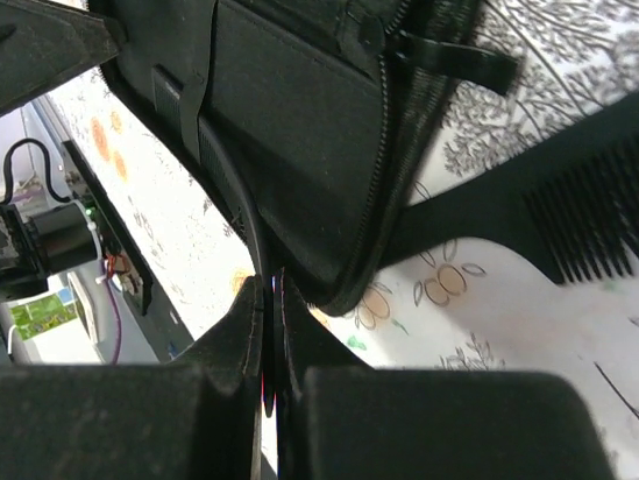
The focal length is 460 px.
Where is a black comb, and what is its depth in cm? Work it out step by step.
Position in the image: (563, 204)
Endpoints: (507, 162), (567, 280)
Span in the image = √((567 − 507)² + (280 − 162)²) = 132 px
True span ≈ 3.1 cm
Depth = focal length × true span / span in the image = 460 × 3.1 / 132 = 10.8 cm
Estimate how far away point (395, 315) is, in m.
0.160
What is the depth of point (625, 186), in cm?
9.1
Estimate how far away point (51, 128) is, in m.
0.519
